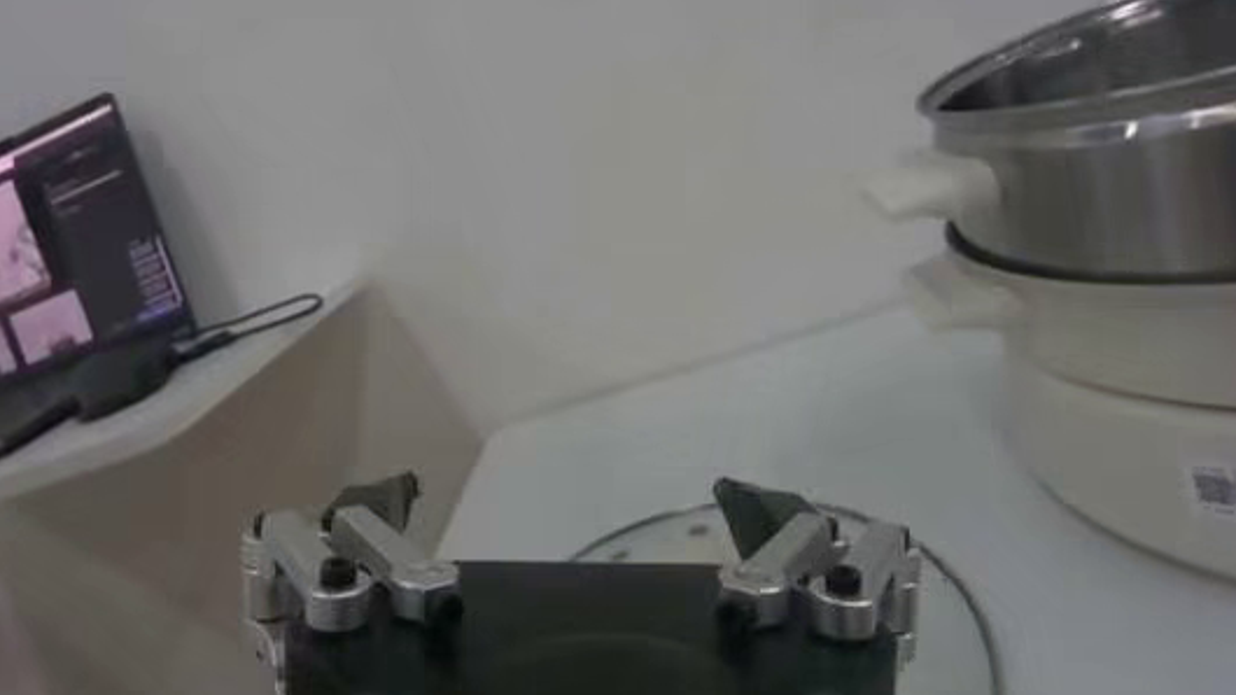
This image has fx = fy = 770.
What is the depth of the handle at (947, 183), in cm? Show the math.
Real size ≈ 6.6 cm
Edge pixels: (863, 187), (996, 181)
Size in the image = √((996 - 863)² + (187 - 181)²) = 133 px
Distance from the camera = focal length · real size / size in the image = 770 · 6.6 / 133 = 38.2 cm
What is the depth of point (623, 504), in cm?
57.7
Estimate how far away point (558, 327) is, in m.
0.78
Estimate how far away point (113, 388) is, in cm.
56.9
